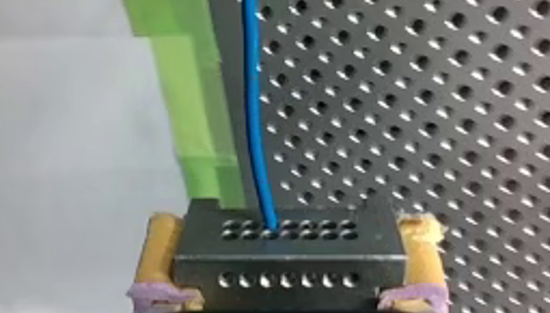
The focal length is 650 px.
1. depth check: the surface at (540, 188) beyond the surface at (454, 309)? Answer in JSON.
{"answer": false}
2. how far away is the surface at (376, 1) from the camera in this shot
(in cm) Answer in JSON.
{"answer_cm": 33.8}
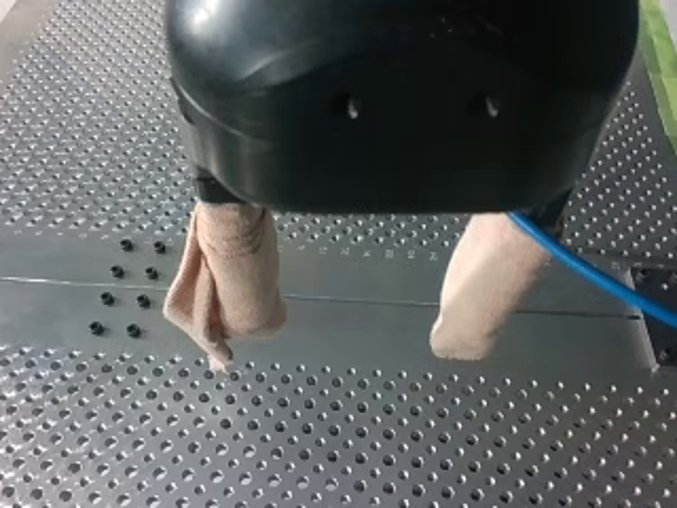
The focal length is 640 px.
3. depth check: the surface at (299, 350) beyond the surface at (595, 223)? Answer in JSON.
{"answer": false}
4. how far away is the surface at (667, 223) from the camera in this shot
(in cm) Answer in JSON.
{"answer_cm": 61.1}
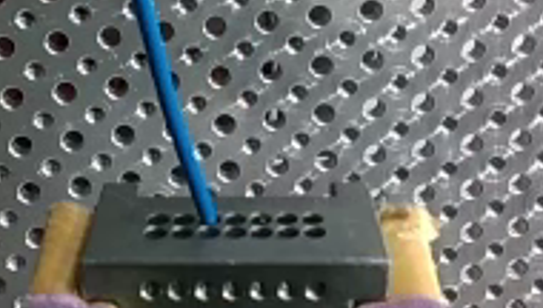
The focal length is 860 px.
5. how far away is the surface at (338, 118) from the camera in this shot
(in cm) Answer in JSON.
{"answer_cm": 34.5}
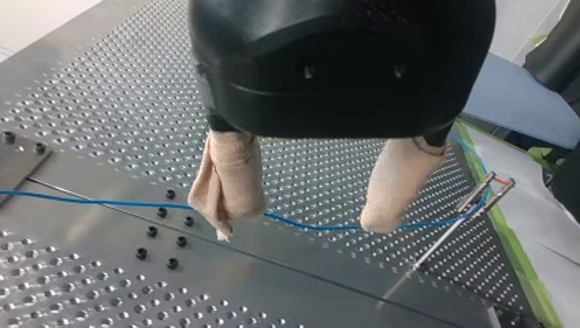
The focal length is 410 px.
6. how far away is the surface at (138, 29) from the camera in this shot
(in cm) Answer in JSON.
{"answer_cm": 73.5}
